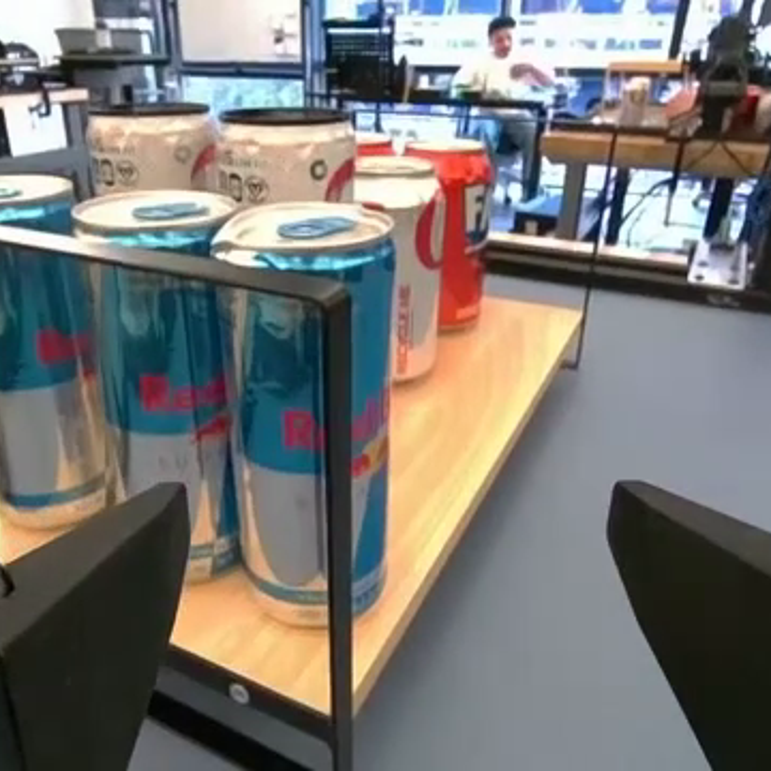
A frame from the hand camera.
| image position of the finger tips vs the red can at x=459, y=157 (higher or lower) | lower |
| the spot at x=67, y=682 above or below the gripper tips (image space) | below |
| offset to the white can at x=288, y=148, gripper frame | 3 cm to the left, 5 cm up and 18 cm forward |
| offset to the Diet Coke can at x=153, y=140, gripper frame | 9 cm to the left, 6 cm up and 21 cm forward |
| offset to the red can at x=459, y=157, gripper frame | 7 cm to the right, 5 cm up and 36 cm forward |
